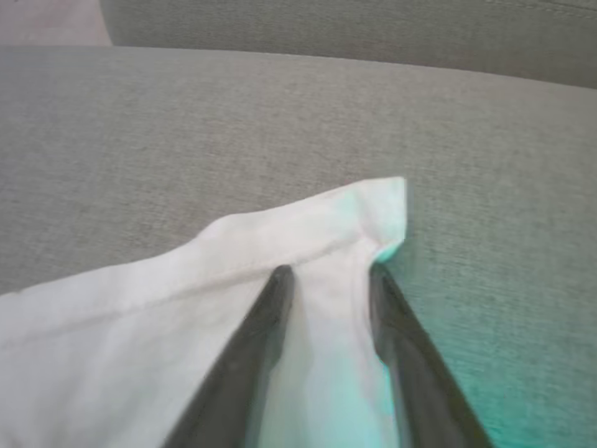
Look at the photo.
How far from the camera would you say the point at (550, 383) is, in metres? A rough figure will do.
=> 0.07 metres
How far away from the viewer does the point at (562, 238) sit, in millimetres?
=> 90 millimetres
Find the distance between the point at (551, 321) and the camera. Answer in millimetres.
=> 79 millimetres
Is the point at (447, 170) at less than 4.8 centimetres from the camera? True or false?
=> False
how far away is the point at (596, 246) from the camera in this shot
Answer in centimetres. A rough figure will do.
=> 9 centimetres
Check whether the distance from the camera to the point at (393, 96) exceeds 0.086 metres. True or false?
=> True
